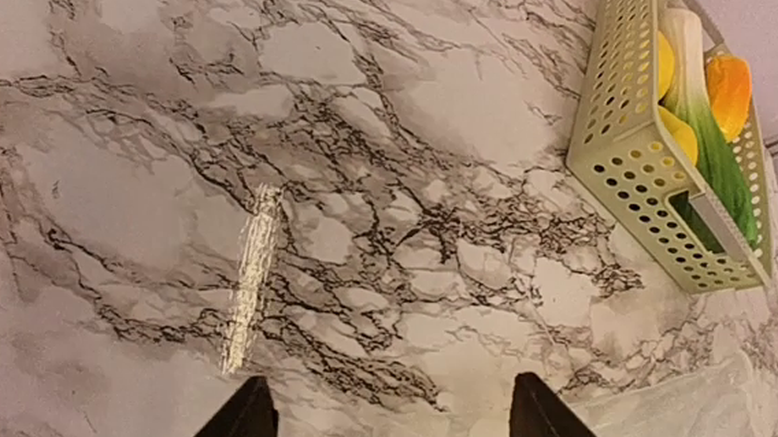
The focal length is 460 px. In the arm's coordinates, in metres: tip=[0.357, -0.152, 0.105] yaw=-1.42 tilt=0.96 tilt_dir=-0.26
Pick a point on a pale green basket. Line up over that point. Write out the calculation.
Pale green basket: pixel (623, 155)
Spot straight below the gripper: (273, 374)
Offset right in the image ≈ 0.196 m
Offset up in the image ≈ 0.120 m
Image right, in the arm's axes = (cos(yaw), sin(yaw)) = (cos(-1.42), sin(-1.42)) = (0.150, -0.989)
Image up, in the arm's axes = (-sin(yaw), cos(yaw)) = (0.989, 0.150)
Move = offset right × image right + offset up × image up = 0.196 × (0.150, -0.989) + 0.120 × (0.989, 0.150) = (0.148, -0.176) m
Target = tip + move = (0.357, -0.152) + (0.148, -0.176) = (0.505, -0.328) m
Length of the move = √(0.148² + (-0.176)²) = 0.230 m
Already lined up (within 0.02 m)? 0.230 ≥ 0.02, so no
